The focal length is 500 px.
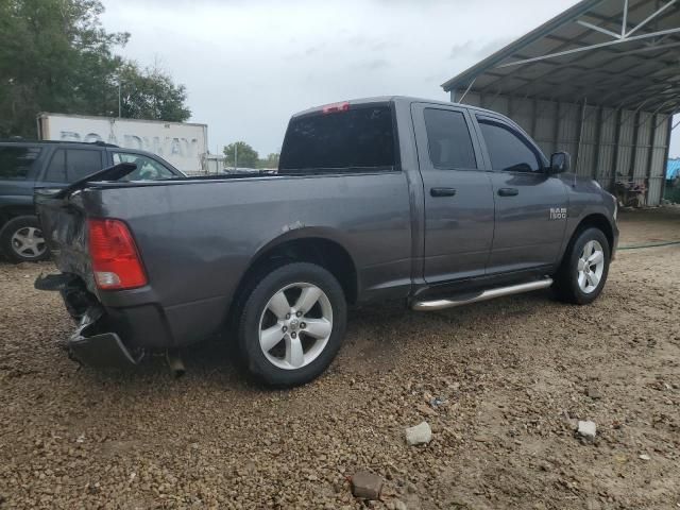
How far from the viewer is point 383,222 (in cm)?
332

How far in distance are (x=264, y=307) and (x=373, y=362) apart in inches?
43.2

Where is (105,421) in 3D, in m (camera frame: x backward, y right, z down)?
(-2.78, -1.29, 0.92)

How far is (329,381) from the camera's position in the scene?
3283mm

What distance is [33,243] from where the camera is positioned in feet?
22.4

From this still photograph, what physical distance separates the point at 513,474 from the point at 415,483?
47cm

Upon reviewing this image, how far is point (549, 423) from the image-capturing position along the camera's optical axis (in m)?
2.83

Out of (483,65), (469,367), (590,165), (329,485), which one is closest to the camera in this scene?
(329,485)

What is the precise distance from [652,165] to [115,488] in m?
25.8

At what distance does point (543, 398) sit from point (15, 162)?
271 inches

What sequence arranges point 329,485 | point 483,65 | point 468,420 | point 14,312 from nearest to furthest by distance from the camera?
point 329,485, point 468,420, point 14,312, point 483,65

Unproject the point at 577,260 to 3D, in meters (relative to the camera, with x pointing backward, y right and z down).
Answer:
(-4.86, 2.29, 0.06)

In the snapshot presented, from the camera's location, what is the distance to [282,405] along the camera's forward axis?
2.95 metres

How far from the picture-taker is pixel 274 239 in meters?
2.88

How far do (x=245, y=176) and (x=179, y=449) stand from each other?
1.58 m

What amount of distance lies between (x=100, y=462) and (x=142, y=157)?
226 inches

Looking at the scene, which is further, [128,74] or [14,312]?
[128,74]

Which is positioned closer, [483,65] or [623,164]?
[483,65]

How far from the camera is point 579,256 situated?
4859mm

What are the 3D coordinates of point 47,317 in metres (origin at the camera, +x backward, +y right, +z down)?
(-4.57, -2.66, 0.56)

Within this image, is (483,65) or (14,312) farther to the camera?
(483,65)

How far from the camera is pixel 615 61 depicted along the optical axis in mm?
15164

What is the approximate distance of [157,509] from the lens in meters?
2.11
